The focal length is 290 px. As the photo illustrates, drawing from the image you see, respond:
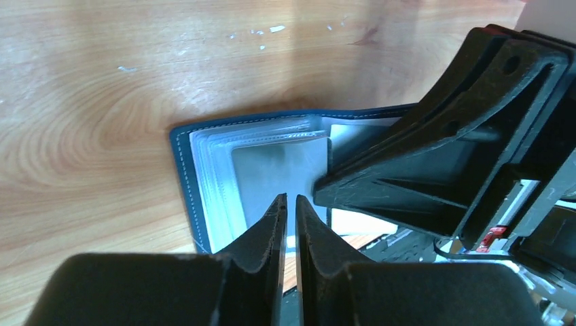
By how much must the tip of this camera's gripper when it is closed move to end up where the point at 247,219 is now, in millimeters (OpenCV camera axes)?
(-27, 16, 33)

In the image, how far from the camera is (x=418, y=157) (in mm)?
148

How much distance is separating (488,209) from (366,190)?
5.9cm

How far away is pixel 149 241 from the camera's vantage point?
0.165 metres

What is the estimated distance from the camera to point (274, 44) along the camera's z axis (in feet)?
0.537

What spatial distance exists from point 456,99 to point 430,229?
72mm

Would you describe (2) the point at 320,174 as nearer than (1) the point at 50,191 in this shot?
No

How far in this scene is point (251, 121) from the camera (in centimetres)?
16.3

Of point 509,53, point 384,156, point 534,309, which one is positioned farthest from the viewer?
point 384,156

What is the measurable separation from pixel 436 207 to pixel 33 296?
0.699ft

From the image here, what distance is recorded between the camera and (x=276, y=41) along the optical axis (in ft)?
0.536

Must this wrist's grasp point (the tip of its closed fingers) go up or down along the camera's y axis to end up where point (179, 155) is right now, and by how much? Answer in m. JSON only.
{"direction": "up", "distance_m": 0.023}

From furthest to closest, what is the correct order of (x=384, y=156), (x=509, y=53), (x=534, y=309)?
(x=384, y=156) → (x=509, y=53) → (x=534, y=309)

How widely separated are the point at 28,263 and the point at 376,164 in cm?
17.2

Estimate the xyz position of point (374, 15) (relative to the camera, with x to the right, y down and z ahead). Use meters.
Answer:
(0.055, -0.102, 0.197)

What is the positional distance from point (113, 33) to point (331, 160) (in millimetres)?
120

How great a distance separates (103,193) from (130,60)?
6.4cm

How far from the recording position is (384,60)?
8.65 inches

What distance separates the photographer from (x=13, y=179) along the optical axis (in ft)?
0.393

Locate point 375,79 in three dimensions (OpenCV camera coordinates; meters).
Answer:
(0.063, -0.065, 0.222)

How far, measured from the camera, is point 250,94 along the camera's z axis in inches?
6.57

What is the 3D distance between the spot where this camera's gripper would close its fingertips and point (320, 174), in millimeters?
30

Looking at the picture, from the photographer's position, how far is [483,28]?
14.1 centimetres

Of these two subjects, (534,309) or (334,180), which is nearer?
(534,309)

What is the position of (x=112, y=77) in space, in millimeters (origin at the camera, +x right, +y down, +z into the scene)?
(-78, -38, 126)

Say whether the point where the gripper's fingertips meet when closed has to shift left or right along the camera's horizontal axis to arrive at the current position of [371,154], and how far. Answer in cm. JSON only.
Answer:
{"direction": "right", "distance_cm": 4.3}
